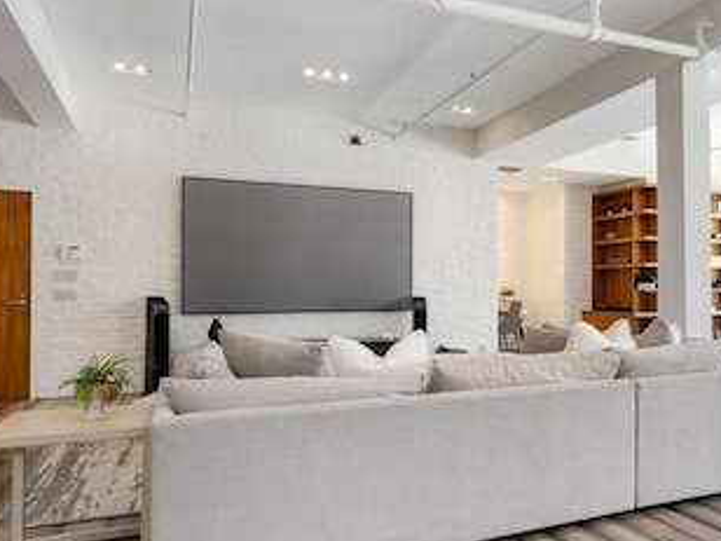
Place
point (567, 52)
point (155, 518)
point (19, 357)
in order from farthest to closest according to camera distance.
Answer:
point (19, 357) → point (567, 52) → point (155, 518)

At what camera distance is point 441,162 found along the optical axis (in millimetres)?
7989

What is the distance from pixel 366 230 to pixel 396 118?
4.53 ft

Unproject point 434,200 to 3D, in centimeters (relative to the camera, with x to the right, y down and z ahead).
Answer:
(100, -87, 791)

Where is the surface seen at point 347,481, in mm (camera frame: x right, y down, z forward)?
(-33, 801, 2330)

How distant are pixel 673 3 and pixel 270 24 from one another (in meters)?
3.10

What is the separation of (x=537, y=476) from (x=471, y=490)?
1.08 feet

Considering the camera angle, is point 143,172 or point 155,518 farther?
point 143,172

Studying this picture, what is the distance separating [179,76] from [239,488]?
16.8ft

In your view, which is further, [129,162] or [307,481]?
[129,162]

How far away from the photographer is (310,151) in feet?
24.8

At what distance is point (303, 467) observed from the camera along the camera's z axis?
89.8 inches

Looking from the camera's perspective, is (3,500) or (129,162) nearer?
(3,500)

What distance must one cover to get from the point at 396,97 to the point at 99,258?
353 centimetres

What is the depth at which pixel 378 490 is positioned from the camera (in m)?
2.37

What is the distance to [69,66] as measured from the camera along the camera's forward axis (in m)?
6.24

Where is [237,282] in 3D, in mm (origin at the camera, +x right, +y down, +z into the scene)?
(-1294, 158, 7185)

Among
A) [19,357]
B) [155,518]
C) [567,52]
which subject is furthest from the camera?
[19,357]

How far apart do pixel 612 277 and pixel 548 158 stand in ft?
9.59

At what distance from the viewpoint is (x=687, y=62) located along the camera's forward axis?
446cm

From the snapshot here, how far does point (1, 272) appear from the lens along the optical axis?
6.68 meters

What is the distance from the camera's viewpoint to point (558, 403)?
8.65 feet

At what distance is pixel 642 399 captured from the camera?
279 centimetres
